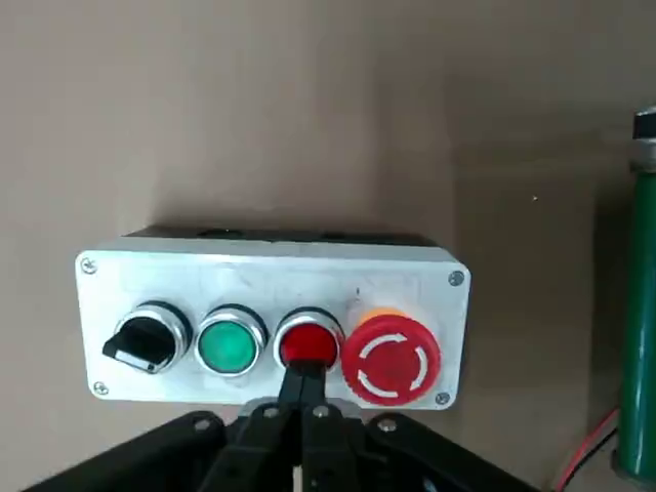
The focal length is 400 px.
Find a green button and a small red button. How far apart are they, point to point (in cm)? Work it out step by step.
Green button: pixel (230, 344), depth ≈ 16.3 cm
Small red button: pixel (308, 344), depth ≈ 16.3 cm
Gap across the image ≈ 3.2 cm
Depth gap = 16.3 − 16.3 = 0.0 cm
Straight-line distance = √(gap across the image² + depth gap²) = √(3.2² + 0.0²) = 3.2 cm
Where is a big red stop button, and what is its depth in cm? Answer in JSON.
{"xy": [391, 358], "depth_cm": 15.4}
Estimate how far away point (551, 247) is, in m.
0.23
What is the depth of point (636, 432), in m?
0.19
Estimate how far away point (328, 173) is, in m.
0.22
